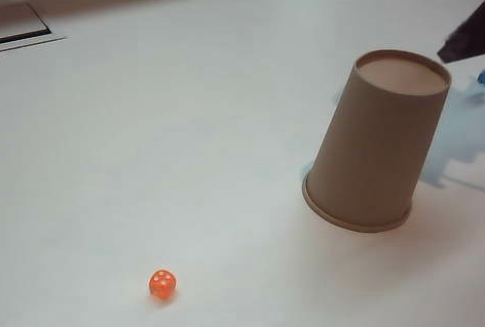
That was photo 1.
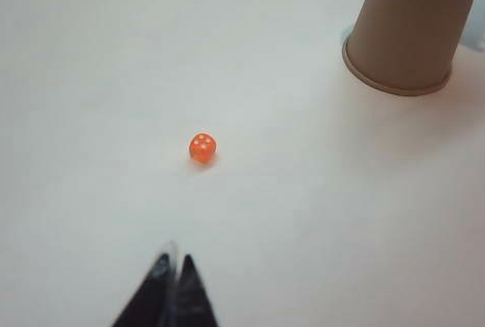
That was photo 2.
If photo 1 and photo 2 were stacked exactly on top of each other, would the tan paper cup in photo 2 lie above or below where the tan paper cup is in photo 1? above
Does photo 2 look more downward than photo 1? yes
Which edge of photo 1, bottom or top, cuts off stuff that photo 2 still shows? bottom
